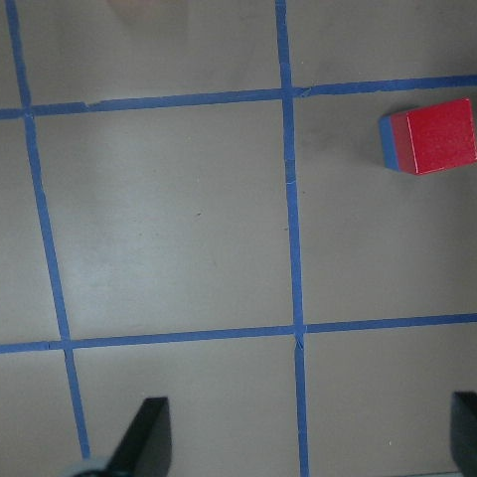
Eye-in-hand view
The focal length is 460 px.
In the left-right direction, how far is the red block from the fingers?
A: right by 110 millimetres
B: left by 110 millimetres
A: right by 110 millimetres
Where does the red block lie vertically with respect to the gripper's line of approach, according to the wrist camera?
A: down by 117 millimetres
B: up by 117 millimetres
B: up by 117 millimetres
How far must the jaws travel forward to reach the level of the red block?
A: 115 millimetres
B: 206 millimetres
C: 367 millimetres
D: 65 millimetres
B: 206 millimetres
